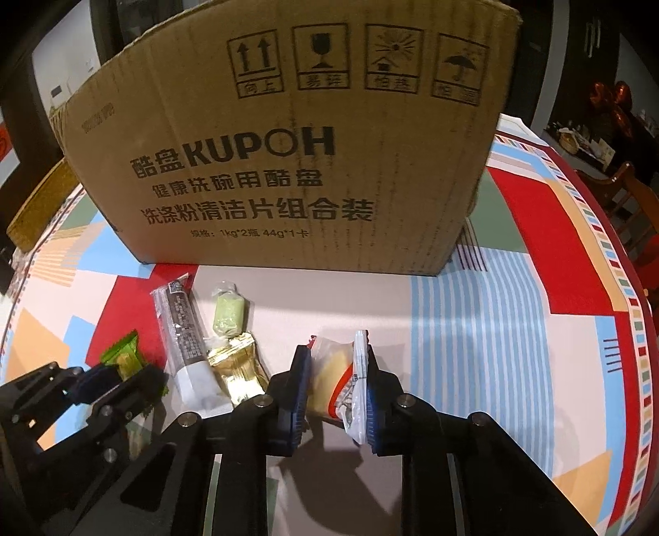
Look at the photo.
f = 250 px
Along the viewing direction, how far away is point <143, 245>? -> 0.146 meters
How distant is point <143, 245> from point <298, 453>? -> 0.169 meters
Camera-to-point <470, 282> range? -> 0.147 meters
So how far away from us is point <265, 101> in this picture? -> 0.067 meters
